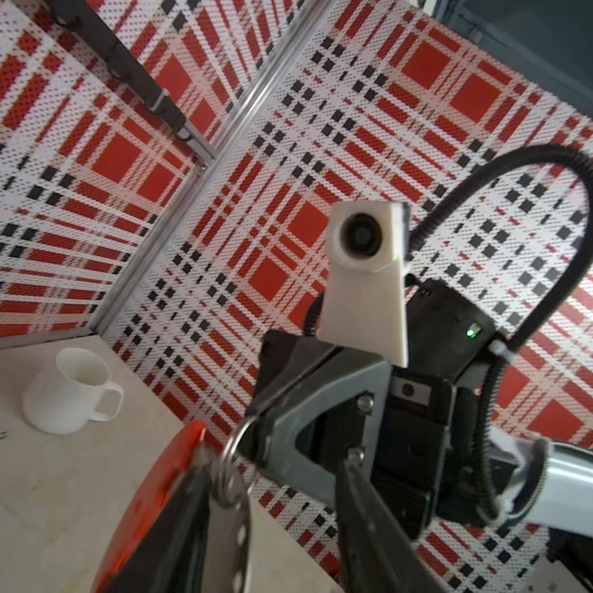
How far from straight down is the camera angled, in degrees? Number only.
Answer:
85
